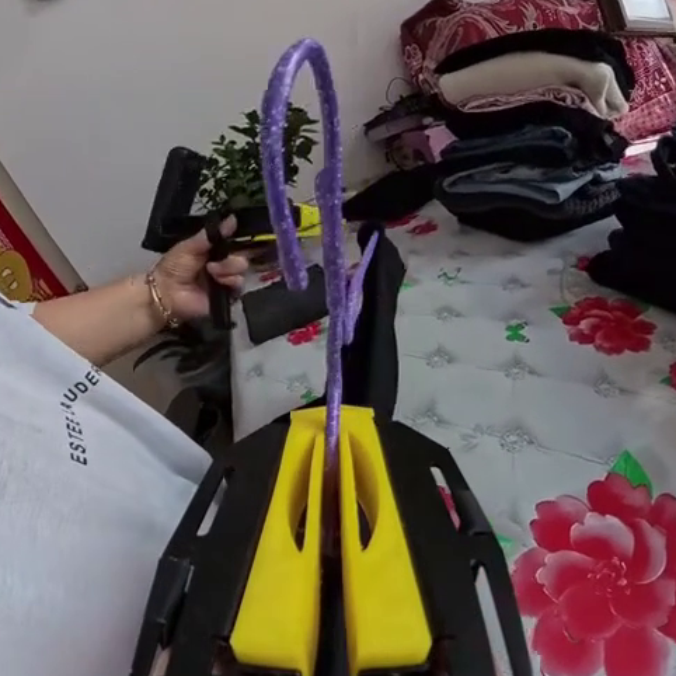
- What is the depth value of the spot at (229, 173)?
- From the lens, the spot at (229, 173) is about 1130 millimeters away.
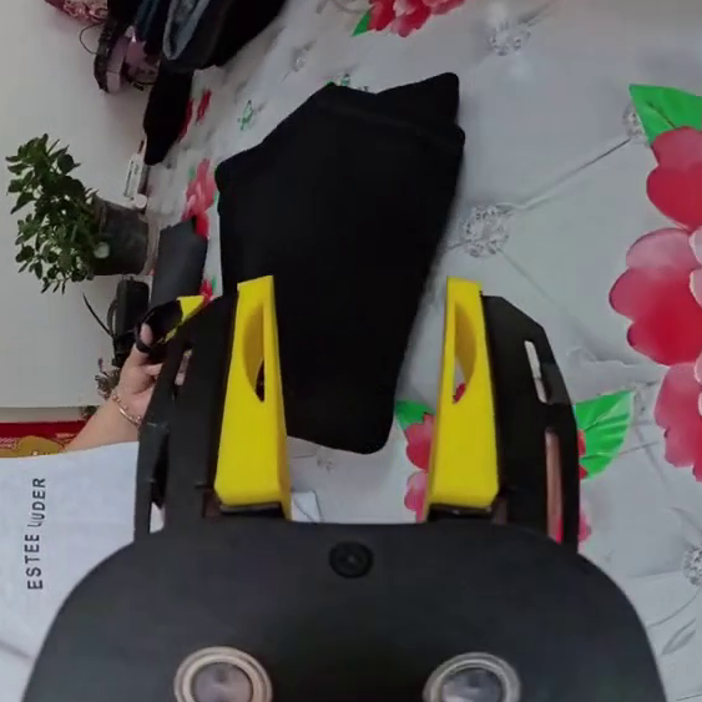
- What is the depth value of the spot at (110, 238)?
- From the lens, the spot at (110, 238) is about 766 millimeters away.
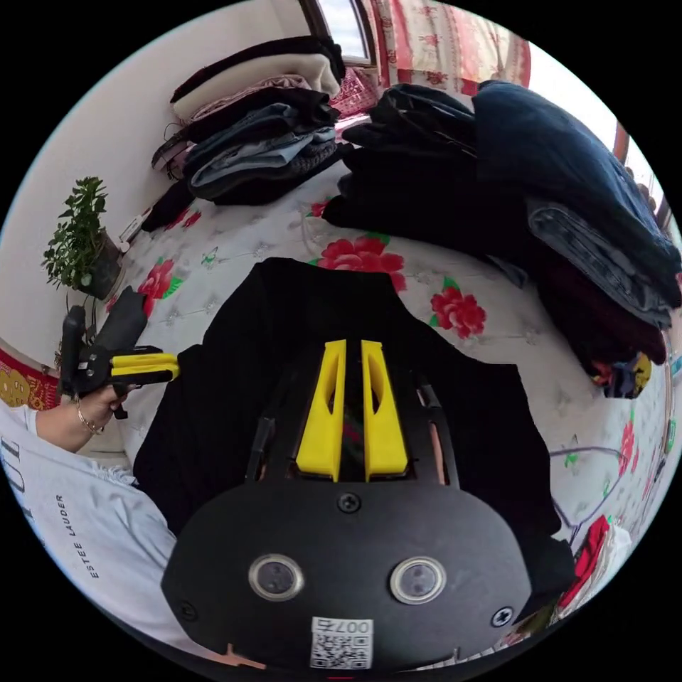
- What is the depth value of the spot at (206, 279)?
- From the lens, the spot at (206, 279) is about 356 millimeters away.
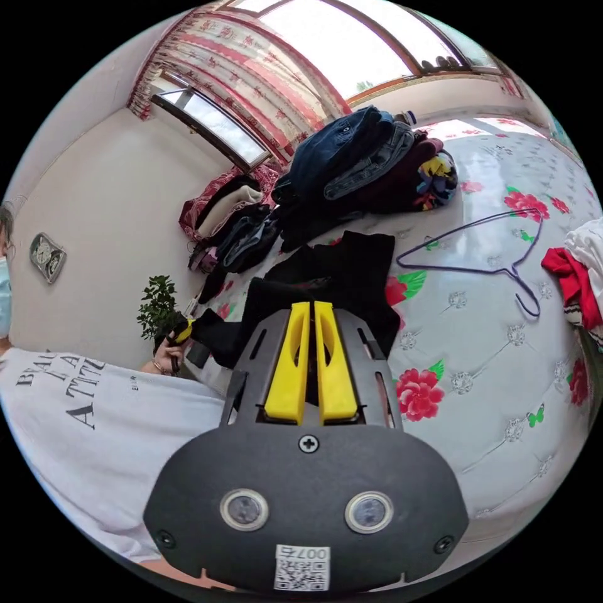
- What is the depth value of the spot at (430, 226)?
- From the lens, the spot at (430, 226) is about 351 millimeters away.
